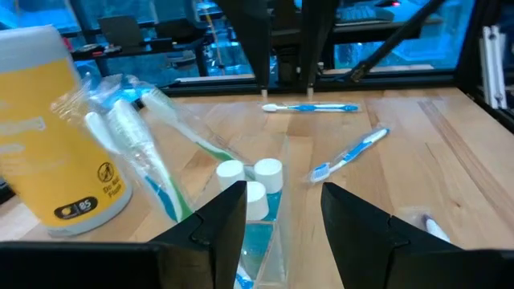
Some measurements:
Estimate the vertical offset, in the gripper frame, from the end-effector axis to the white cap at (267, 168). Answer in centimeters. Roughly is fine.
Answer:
down 3 centimeters
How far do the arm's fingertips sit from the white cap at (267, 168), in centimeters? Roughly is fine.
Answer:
10 centimeters
